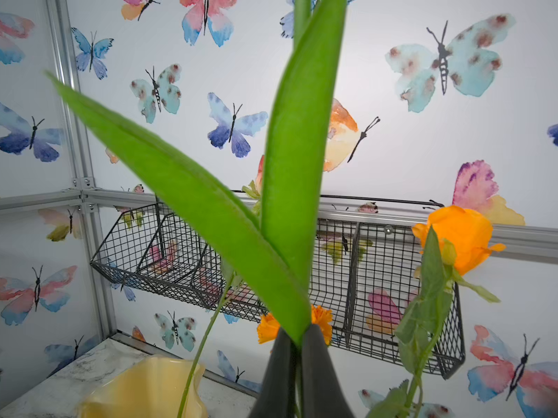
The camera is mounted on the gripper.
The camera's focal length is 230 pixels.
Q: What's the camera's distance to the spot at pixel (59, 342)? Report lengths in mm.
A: 658mm
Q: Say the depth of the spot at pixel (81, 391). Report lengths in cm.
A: 55cm
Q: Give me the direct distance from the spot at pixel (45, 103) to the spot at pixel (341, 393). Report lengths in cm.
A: 83cm
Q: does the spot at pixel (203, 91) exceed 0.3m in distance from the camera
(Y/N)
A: Y
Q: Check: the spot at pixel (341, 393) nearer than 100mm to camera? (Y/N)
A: Y
